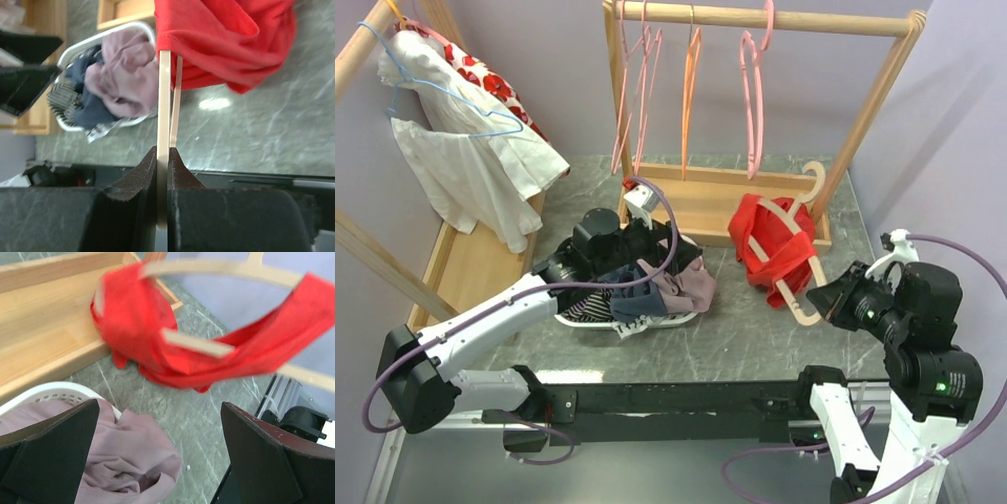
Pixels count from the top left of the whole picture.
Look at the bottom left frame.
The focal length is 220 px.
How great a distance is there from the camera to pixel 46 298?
0.47 m

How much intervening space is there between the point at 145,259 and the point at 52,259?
8.28 inches

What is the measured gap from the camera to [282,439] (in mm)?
81

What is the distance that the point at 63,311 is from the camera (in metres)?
0.47

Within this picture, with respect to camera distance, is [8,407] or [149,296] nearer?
[8,407]

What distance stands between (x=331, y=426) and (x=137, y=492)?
1.221ft

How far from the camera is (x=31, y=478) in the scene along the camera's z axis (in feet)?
0.25

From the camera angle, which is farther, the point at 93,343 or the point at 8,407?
the point at 93,343

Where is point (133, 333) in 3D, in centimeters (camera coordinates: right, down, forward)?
(-5.3, -7.0, 33.9)

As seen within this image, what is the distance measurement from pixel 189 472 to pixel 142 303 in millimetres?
322

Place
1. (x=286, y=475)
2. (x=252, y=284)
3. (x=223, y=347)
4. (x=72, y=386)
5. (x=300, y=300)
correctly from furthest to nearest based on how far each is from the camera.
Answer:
1. (x=252, y=284)
2. (x=72, y=386)
3. (x=223, y=347)
4. (x=300, y=300)
5. (x=286, y=475)

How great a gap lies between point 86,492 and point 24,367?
0.29 meters

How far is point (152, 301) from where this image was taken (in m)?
0.33

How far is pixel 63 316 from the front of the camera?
461 millimetres

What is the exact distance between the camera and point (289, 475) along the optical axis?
0.212ft

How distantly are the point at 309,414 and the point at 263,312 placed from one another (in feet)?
1.07

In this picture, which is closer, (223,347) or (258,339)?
(258,339)

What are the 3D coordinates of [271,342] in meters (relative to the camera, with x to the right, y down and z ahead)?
(0.124, -0.042, 0.256)

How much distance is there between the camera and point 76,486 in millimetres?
116

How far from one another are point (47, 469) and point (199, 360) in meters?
0.26

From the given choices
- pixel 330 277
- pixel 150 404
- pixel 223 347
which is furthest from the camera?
pixel 330 277

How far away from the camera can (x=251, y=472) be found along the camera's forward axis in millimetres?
95

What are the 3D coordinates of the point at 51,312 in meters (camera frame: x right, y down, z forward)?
(-0.248, -0.139, 0.456)
